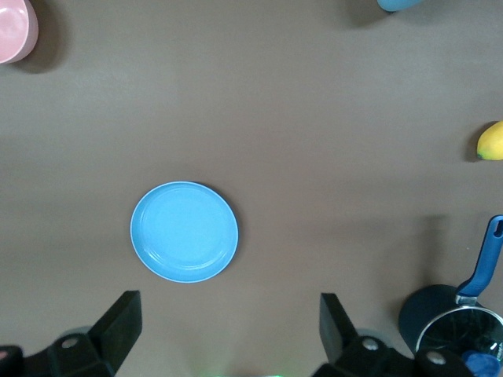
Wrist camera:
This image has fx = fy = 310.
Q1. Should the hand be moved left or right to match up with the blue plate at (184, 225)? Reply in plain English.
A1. From the hand's current position, the blue plate at (184, 225) is to the left.

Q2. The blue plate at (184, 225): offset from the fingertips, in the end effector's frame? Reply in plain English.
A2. In the end effector's own frame, reaching the blue plate at (184, 225) takes a move of 11.6 centimeters to the left, 5.6 centimeters down and 40.9 centimeters forward.

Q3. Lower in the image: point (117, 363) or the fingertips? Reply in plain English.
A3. In the image, point (117, 363) appears lower than the fingertips.

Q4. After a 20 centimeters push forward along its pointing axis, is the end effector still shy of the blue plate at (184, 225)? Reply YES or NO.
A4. YES.

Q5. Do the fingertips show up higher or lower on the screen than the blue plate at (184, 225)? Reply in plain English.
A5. In the shot, the fingertips appear lower than the blue plate at (184, 225).

